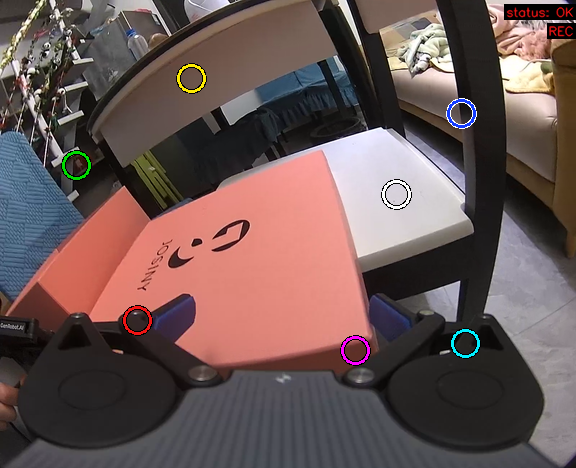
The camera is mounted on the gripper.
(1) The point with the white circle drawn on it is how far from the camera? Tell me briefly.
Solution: About 280 millimetres.
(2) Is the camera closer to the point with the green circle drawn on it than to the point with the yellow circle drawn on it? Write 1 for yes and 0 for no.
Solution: 0
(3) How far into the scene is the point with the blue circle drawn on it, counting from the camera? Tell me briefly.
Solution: Somewhere near 165 millimetres.
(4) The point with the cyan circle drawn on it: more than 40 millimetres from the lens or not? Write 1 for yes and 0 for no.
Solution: 1
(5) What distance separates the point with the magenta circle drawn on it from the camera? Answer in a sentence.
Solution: The depth is 124 millimetres.
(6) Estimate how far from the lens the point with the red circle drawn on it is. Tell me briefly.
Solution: Around 78 millimetres.
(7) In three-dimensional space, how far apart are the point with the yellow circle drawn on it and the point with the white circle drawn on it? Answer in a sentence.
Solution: They're about 547 millimetres apart.
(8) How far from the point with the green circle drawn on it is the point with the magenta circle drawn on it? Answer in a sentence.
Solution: They're about 2761 millimetres apart.
